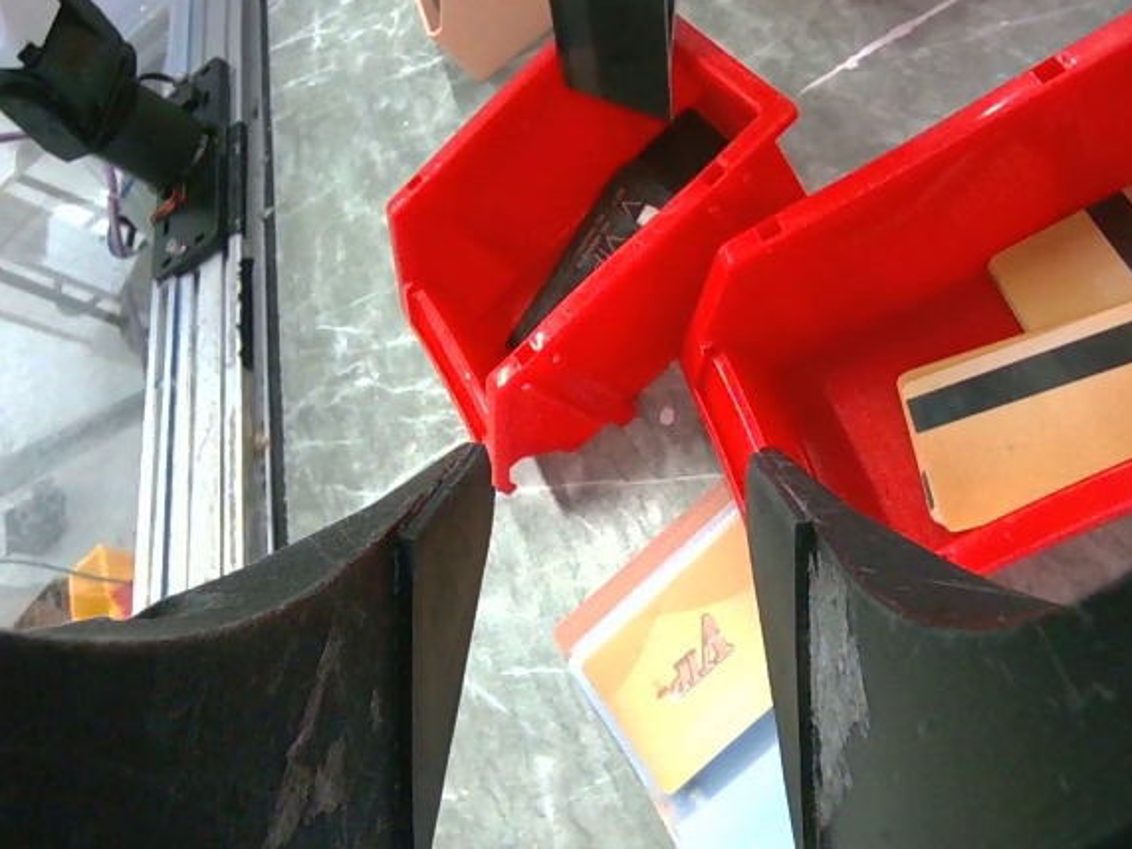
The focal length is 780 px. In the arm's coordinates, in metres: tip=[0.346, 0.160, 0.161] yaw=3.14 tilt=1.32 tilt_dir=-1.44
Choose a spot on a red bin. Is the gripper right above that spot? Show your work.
Red bin: at (863, 284)
Spot straight below the gripper: (837, 567)
Gap right in the picture ≈ 0.026 m
Gap up in the picture ≈ 0.089 m
Picture right, in the arm's axes = (cos(yaw), sin(yaw)) = (cos(3.14), sin(3.14)) = (-1.000, 0.002)
Picture up, in the arm's axes = (-sin(yaw), cos(yaw)) = (-0.002, -1.000)
Move = gap right × picture right + gap up × picture up = 0.026 × (-1.000, 0.002) + 0.089 × (-0.002, -1.000) = (-0.026, -0.089) m
New position = tip + move = (0.346, 0.160) + (-0.026, -0.089) = (0.320, 0.071) m
Distance to move = √((-0.026)² + (-0.089)²) = 0.093 m
Lined up (within 0.02 m)? 0.093 ≥ 0.02, so no
